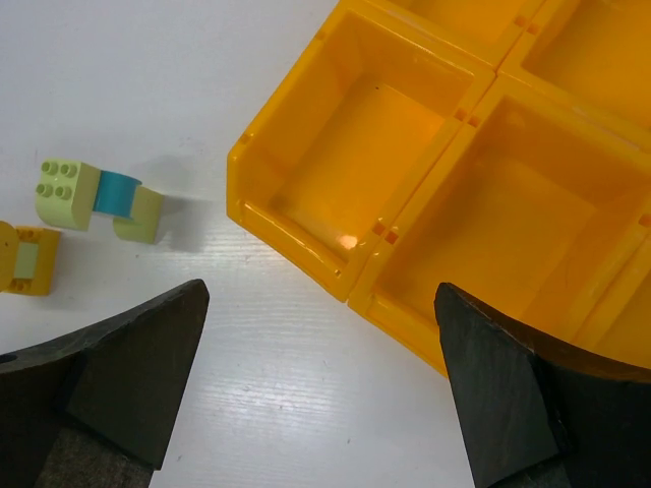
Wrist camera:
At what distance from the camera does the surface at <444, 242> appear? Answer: Approximately 31 centimeters.
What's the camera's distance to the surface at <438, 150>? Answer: Around 24 centimeters.
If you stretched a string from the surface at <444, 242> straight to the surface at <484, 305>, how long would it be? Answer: That's roughly 19 centimeters.
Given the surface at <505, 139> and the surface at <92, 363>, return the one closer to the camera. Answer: Pretty sure it's the surface at <92, 363>.
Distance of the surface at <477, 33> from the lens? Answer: About 33 centimeters from the camera.
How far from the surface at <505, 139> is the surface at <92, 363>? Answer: 29 centimeters or so.
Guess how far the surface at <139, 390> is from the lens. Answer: It's 10 centimeters away.
